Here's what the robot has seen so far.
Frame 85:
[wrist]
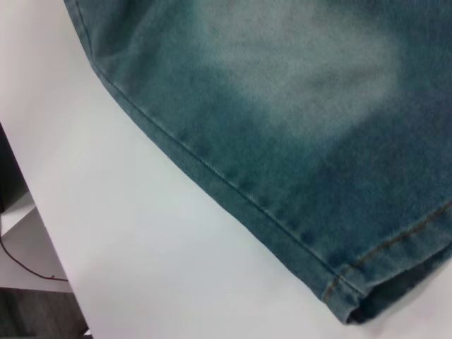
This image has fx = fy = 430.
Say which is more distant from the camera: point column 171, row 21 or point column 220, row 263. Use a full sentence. As for point column 171, row 21 and point column 220, row 263, the farther away is point column 171, row 21.
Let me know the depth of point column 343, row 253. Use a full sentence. Measured from the camera, point column 343, row 253 is 24.5 centimetres away.
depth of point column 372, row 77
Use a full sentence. The range from the camera to point column 372, row 77 is 27.2 centimetres.
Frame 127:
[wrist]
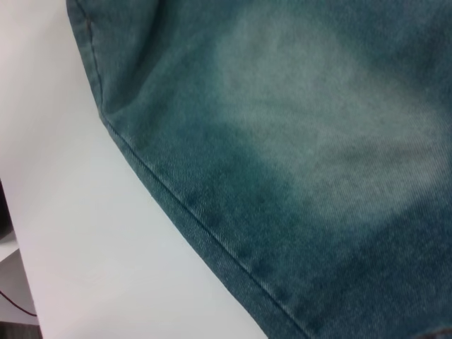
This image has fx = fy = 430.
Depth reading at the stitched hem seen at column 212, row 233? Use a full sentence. The camera sees the stitched hem seen at column 212, row 233 at a depth of 26.8 centimetres.
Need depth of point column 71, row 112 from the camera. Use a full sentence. The range from the camera to point column 71, row 112 is 37.9 centimetres.
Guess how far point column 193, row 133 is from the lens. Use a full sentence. Seen from the camera, point column 193, row 133 lies at a depth of 30.7 centimetres.
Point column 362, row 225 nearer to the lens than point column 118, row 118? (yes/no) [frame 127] yes
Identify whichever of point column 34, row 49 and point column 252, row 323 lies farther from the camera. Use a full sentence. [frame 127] For point column 34, row 49 versus point column 252, row 323, the deeper object is point column 34, row 49.
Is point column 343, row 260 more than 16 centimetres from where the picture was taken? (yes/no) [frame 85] yes
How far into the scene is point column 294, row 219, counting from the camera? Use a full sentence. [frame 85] From the lens, point column 294, row 219 is about 26.5 centimetres away.
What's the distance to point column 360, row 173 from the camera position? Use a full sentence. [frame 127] From the lens, point column 360, row 173 is about 24.5 centimetres away.
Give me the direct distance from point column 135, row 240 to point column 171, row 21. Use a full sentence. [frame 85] The 3D distance between point column 135, row 240 and point column 171, row 21 comes to 18.7 centimetres.
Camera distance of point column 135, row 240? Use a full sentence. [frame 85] The z-distance from the camera to point column 135, row 240 is 31.6 centimetres.
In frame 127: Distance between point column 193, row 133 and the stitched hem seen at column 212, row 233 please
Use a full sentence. Between point column 193, row 133 and the stitched hem seen at column 212, row 233, the distance is 7.8 centimetres.
